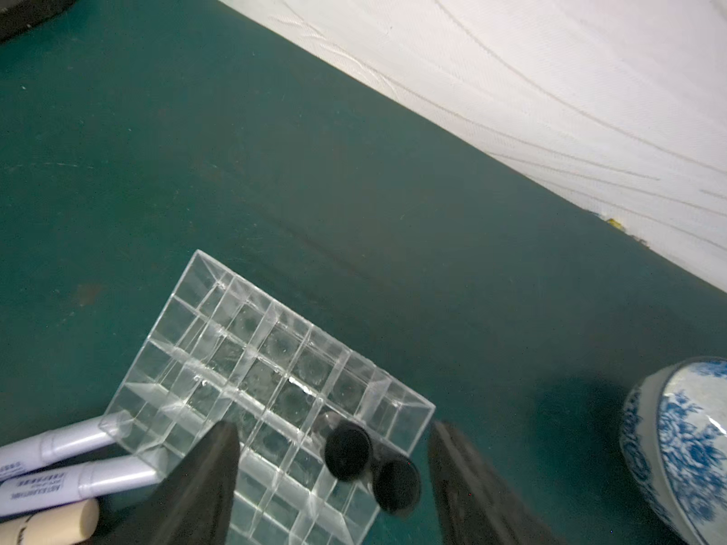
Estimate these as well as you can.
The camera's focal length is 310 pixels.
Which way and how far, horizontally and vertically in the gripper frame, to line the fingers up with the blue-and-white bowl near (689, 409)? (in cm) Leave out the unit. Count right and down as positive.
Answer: 26.5, 10.1
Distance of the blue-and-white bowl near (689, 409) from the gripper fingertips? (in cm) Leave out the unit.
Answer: 29.9
